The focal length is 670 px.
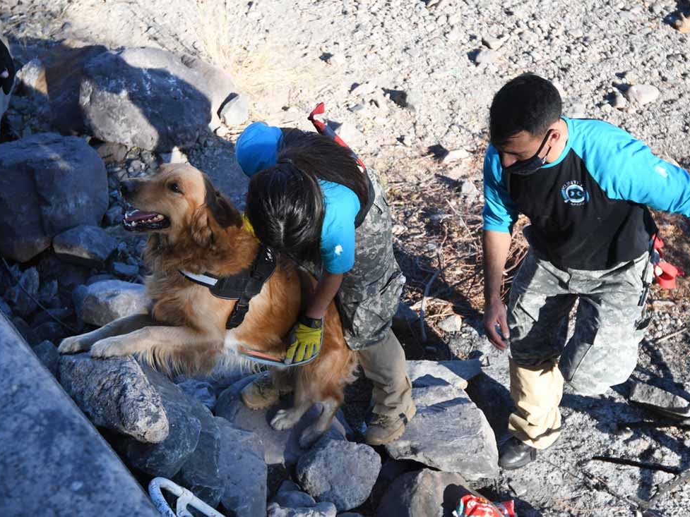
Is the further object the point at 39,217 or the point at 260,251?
the point at 39,217

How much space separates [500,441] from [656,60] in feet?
18.7

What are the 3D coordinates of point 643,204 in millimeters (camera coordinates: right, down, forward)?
(1386, -253, 3071)

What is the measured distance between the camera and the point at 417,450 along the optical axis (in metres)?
3.93

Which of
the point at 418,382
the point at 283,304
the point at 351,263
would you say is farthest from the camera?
the point at 418,382

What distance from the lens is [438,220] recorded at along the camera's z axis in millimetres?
5914

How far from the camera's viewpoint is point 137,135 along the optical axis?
20.9 feet

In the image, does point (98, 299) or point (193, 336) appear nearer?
point (193, 336)

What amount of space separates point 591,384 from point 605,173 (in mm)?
1150

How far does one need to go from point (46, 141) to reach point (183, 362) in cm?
312

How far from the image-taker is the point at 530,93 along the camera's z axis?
2.86 m

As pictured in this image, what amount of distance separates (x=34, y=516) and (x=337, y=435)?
2520mm

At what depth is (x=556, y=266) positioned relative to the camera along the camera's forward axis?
341 cm

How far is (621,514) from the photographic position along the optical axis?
150 inches

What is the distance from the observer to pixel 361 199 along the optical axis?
3151 millimetres

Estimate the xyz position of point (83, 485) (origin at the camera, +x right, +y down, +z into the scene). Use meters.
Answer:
(-0.67, 0.58, 1.72)

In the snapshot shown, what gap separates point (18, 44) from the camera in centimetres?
780

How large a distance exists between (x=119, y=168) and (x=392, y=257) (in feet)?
12.2

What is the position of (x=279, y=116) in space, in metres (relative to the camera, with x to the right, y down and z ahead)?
(-0.69, -1.51, 7.07)

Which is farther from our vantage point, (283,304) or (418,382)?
(418,382)

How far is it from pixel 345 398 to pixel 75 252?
95.2 inches

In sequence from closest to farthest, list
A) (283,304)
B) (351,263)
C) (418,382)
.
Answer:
(351,263), (283,304), (418,382)

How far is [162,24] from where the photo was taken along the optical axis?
8134 mm
